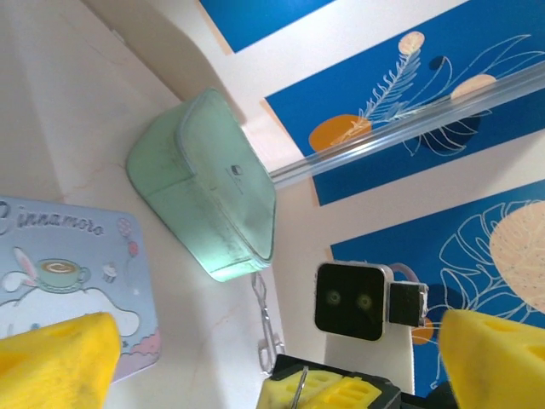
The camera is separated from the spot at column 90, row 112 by 15.8 inches.
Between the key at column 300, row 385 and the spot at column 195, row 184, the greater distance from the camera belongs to the spot at column 195, row 184.
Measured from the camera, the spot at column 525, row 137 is 29.5 inches away.
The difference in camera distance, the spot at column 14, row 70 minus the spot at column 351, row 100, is -17.6 inches.
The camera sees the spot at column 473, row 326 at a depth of 3.1 inches.
